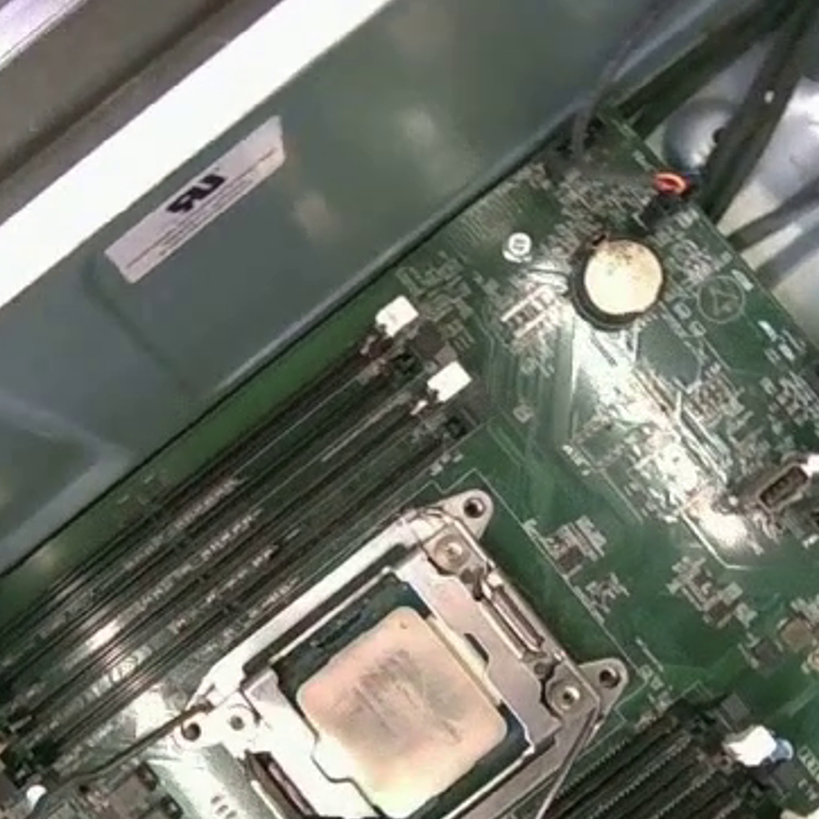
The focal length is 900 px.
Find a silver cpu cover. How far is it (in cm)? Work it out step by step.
Pixel: (453, 684)
Opposite edges: (310, 587), (494, 817)
Apparent size = sqrt((494 - 310)^2 + (817 - 587)^2) = 295 px
Actual size: about 7.5 cm
Distance from the camera = focal length * actual size / apparent size = 900 * 7.5 / 295 = 22.9 cm
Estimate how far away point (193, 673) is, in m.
0.235
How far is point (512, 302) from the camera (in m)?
0.236
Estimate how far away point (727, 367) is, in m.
0.233
